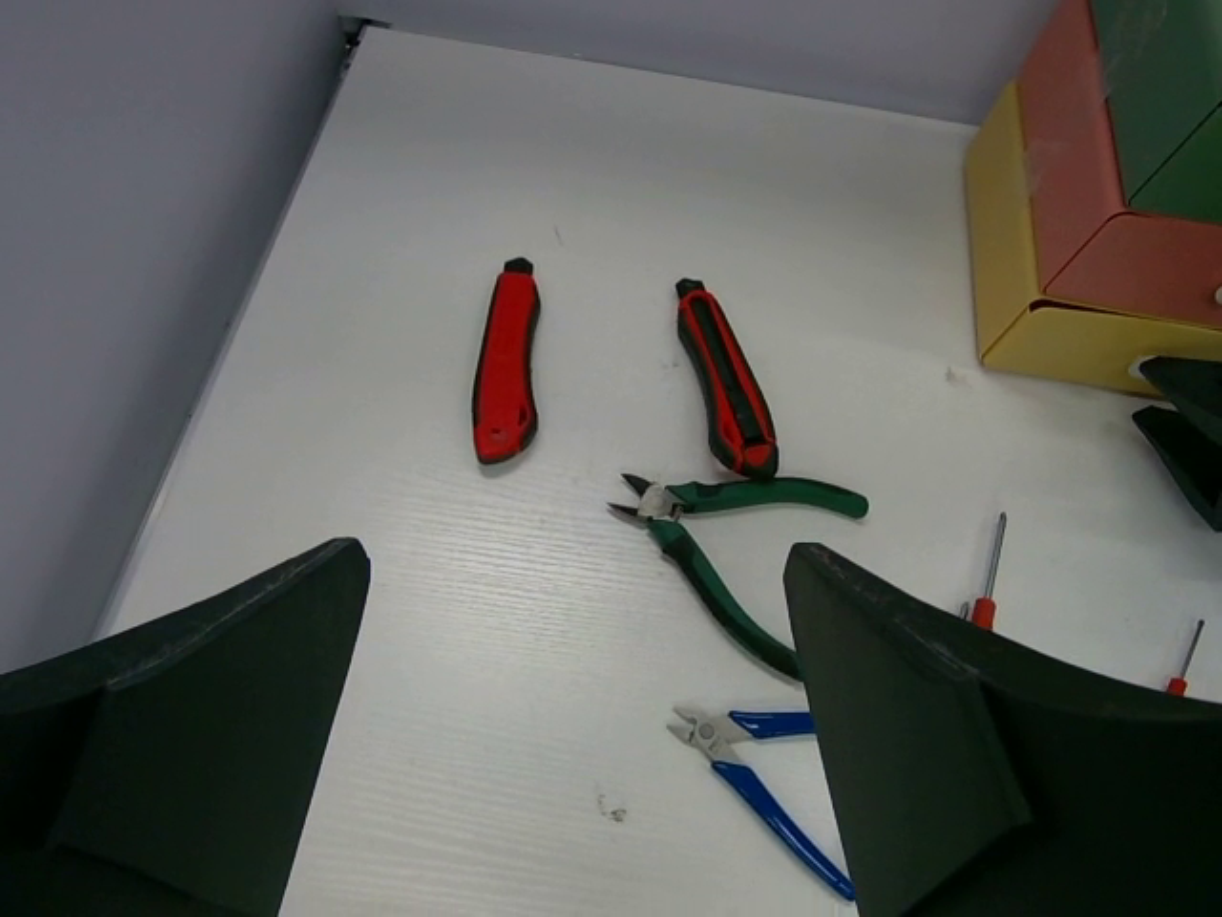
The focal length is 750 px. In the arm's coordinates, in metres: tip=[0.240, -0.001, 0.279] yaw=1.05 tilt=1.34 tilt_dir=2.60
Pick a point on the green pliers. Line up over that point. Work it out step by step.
Green pliers: at (663, 501)
Spot straight below the gripper: (556, 729)
Error right in the picture ~ 0.059 m
Error up in the picture ~ 0.127 m
Picture right, in the arm's axes = (cos(yaw), sin(yaw)) = (cos(1.05), sin(1.05)) = (0.498, 0.867)
Picture up, in the arm's axes = (-sin(yaw), cos(yaw)) = (-0.867, 0.498)
Move = error right * picture right + error up * picture up = 0.059 * (0.498, 0.867) + 0.127 * (-0.867, 0.498) = (-0.081, 0.114) m
Target = tip + move = (0.240, -0.001) + (-0.081, 0.114) = (0.159, 0.113) m
Distance to move = sqrt((-0.081)**2 + 0.114**2) = 0.140 m
Lined up already (within 0.02 m)? 0.140 >= 0.02, so no
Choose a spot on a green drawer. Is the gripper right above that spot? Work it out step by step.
Green drawer: at (1159, 46)
Spot straight below the gripper: (556, 729)
Error right in the picture ~ 0.296 m
Error up in the picture ~ 0.310 m
Picture right, in the arm's axes = (cos(yaw), sin(yaw)) = (cos(1.05), sin(1.05)) = (0.498, 0.867)
Picture up, in the arm's axes = (-sin(yaw), cos(yaw)) = (-0.867, 0.498)
Move = error right * picture right + error up * picture up = 0.296 * (0.498, 0.867) + 0.310 * (-0.867, 0.498) = (-0.121, 0.411) m
Target = tip + move = (0.240, -0.001) + (-0.121, 0.411) = (0.119, 0.410) m
Distance to move = sqrt((-0.121)**2 + 0.411**2) = 0.428 m
Lined up (within 0.02 m)? 0.428 >= 0.02, so no
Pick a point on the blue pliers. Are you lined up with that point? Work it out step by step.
Blue pliers: at (711, 734)
Spot straight below the gripper: (556, 729)
Error right in the picture ~ 0.082 m
Error up in the picture ~ -0.002 m
Picture right, in the arm's axes = (cos(yaw), sin(yaw)) = (cos(1.05), sin(1.05)) = (0.498, 0.867)
Picture up, in the arm's axes = (-sin(yaw), cos(yaw)) = (-0.867, 0.498)
Move = error right * picture right + error up * picture up = 0.082 * (0.498, 0.867) + (-0.002) * (-0.867, 0.498) = (0.043, 0.070) m
Target = tip + move = (0.240, -0.001) + (0.043, 0.070) = (0.283, 0.069) m
Distance to move = sqrt(0.043**2 + 0.070**2) = 0.082 m
Lined up (within 0.02 m)? 0.082 >= 0.02, so no
